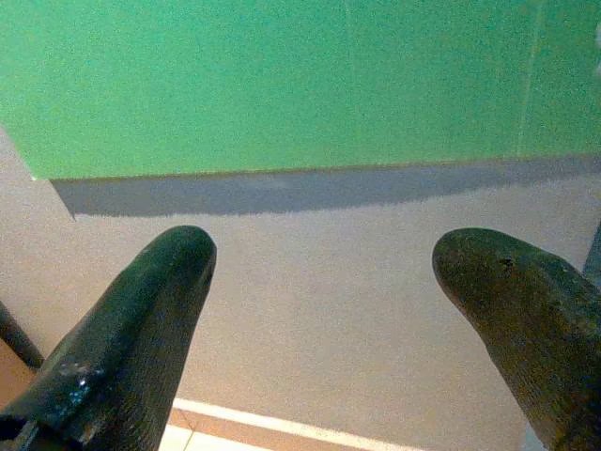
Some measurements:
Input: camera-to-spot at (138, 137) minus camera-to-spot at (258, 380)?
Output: -0.237 m
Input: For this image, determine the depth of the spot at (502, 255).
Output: 0.079 m
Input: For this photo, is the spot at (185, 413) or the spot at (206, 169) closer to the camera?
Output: the spot at (206, 169)
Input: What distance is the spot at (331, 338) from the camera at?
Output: 0.475 m
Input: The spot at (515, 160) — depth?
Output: 0.287 m
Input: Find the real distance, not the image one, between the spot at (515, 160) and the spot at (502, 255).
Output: 0.247 m
